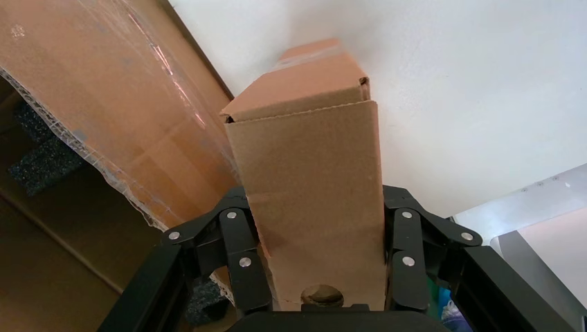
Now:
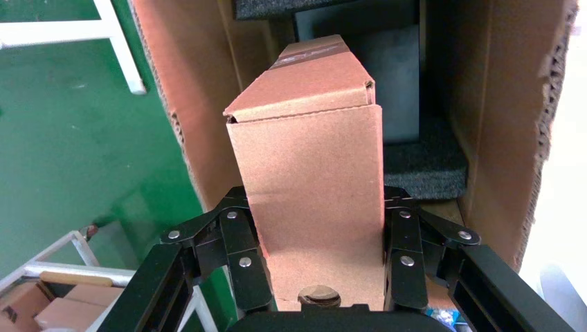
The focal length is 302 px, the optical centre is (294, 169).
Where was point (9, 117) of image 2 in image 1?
out of view
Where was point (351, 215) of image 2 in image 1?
moved
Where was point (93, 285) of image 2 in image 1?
out of view
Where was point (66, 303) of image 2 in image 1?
out of view
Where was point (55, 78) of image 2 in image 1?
out of view
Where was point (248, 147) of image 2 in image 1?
moved
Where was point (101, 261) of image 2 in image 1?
out of view
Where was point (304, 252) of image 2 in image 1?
moved
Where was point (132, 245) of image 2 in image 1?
out of view
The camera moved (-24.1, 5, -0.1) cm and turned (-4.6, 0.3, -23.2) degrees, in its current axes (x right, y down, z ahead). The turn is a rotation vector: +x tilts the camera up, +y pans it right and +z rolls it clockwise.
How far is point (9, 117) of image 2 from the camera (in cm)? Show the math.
In image 1: out of view, so can't triangulate
Depth ≈ 125.6 cm
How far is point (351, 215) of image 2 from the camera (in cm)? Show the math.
In image 1: it moved, so can't triangulate
Depth ≈ 12.0 cm
